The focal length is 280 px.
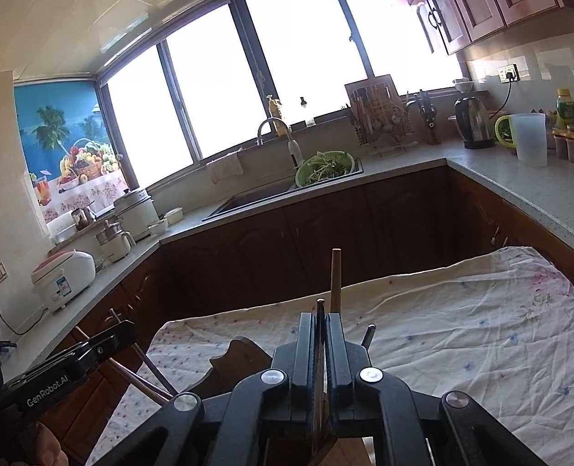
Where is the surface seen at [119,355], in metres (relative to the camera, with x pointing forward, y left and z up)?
(0.952, 0.720, -0.496)

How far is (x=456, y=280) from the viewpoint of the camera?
15.25 inches

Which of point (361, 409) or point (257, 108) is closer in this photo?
point (361, 409)

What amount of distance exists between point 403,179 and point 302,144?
72.2 cm

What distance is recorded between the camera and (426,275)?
0.42 metres

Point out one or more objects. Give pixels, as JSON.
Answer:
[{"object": "slim metal utensil", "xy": [320, 307]}]

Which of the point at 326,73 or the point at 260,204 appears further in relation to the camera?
the point at 326,73

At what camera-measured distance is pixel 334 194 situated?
1.13m

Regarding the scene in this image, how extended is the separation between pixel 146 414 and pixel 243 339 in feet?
1.16

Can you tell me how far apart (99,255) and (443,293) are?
1669mm

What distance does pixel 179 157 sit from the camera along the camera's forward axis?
2.00 metres

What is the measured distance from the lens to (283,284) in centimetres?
134.2

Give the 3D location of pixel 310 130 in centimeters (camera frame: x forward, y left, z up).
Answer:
(156.0, -12.6, 59.5)

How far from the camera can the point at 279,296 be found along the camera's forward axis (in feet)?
4.51

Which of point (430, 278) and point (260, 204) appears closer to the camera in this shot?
point (430, 278)

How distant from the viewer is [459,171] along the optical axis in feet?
2.75

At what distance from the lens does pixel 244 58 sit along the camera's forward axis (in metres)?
1.65

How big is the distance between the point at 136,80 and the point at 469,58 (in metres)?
2.42
